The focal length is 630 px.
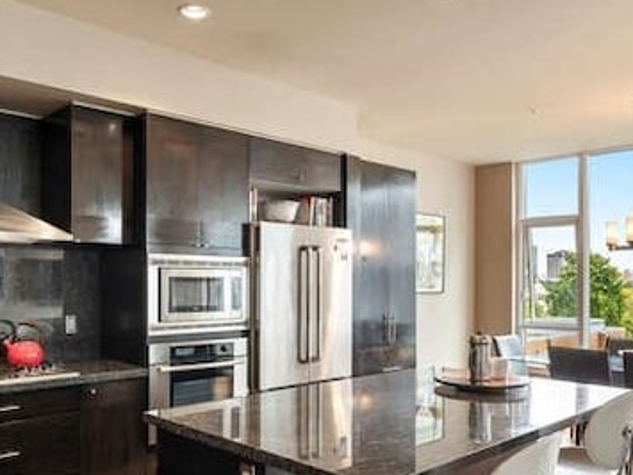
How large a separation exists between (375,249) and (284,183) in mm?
1053

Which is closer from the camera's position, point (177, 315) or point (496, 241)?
point (177, 315)

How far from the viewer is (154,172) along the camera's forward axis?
3.72 metres

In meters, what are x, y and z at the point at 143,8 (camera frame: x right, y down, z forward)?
(-0.90, -1.17, 3.31)

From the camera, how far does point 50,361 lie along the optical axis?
377cm

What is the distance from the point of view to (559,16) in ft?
11.3

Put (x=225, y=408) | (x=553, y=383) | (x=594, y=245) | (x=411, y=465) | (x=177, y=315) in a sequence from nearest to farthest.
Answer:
(x=411, y=465)
(x=225, y=408)
(x=553, y=383)
(x=177, y=315)
(x=594, y=245)

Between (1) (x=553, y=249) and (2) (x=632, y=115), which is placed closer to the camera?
(2) (x=632, y=115)

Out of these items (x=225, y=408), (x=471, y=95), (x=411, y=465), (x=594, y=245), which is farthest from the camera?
(x=594, y=245)

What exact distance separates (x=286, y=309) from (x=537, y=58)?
2.27m

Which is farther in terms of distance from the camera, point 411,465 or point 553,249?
point 553,249

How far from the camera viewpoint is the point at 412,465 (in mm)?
1645

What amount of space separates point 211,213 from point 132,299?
73 cm

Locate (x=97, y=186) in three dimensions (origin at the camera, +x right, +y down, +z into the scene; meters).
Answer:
(-1.28, -0.29, 3.63)

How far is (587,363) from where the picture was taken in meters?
4.78

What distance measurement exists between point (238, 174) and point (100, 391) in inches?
64.5

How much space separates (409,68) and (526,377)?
7.31ft

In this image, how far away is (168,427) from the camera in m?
2.11

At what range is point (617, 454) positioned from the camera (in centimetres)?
238

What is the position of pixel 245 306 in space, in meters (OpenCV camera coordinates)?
(-0.47, 0.46, 4.10)

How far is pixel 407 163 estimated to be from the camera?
22.7 feet

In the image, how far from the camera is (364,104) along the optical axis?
5093 mm

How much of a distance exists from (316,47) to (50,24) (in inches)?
58.5
